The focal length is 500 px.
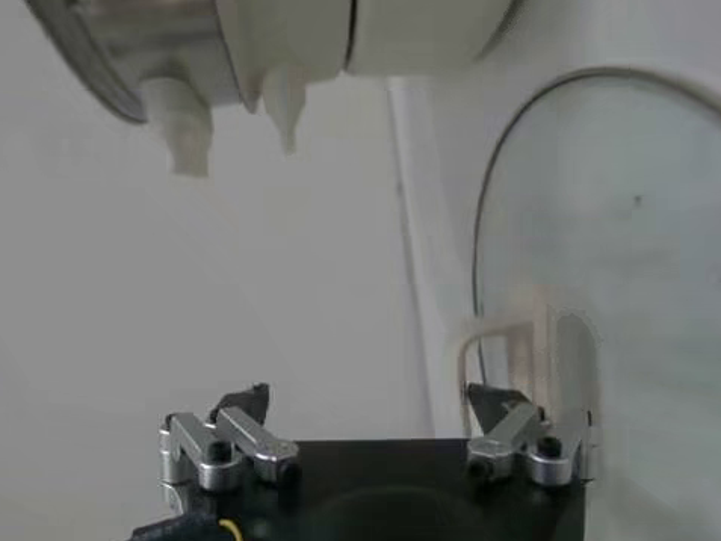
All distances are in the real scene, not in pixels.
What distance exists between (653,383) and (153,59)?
259mm

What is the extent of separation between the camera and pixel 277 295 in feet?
1.953

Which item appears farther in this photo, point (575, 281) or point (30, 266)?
point (30, 266)

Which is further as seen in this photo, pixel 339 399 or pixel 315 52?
pixel 339 399

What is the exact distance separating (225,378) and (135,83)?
1.392 feet

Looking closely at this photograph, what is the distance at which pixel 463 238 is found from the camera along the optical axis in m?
0.398

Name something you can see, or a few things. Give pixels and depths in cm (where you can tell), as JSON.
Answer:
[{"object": "steamer", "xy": [310, 41], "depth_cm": 24.3}, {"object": "handle", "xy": [528, 346]}]

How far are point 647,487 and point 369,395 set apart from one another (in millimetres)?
428

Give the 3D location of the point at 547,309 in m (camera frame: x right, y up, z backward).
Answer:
(0.103, -0.021, -0.276)

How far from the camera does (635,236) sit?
0.645ft

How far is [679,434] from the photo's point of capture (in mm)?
189

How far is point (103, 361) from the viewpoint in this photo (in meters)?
0.580

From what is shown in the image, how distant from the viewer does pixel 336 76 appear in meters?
0.283

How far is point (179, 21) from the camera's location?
8.42 inches

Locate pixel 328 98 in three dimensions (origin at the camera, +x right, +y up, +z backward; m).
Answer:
(-0.038, 0.199, -0.578)

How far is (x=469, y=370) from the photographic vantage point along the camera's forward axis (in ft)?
1.415

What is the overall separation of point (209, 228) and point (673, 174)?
495 millimetres

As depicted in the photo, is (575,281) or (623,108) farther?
(575,281)
